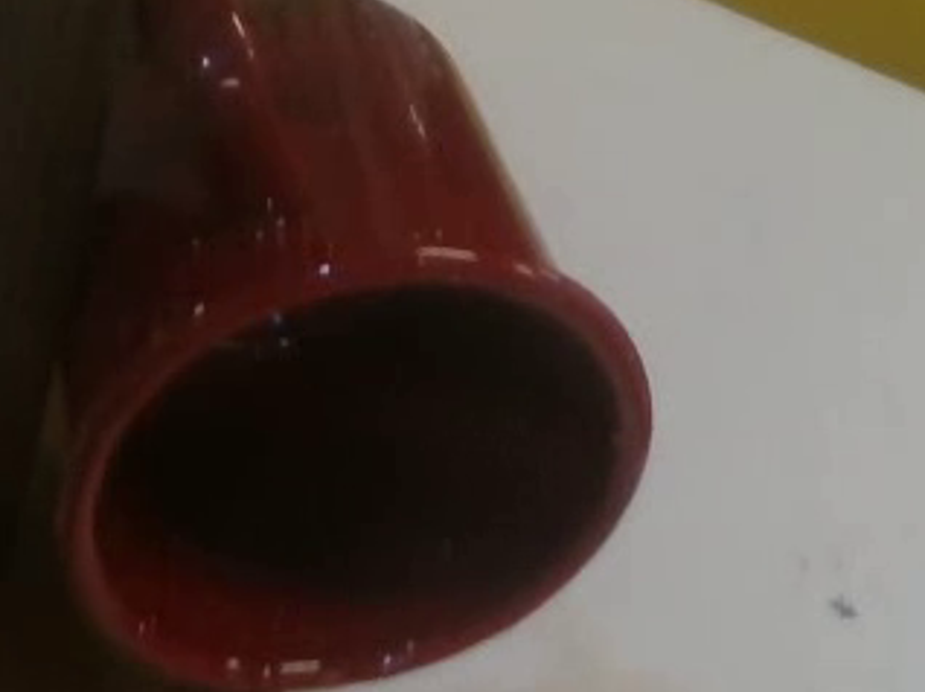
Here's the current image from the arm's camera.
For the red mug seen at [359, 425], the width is 9 cm.
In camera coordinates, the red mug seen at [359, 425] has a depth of 34 cm.
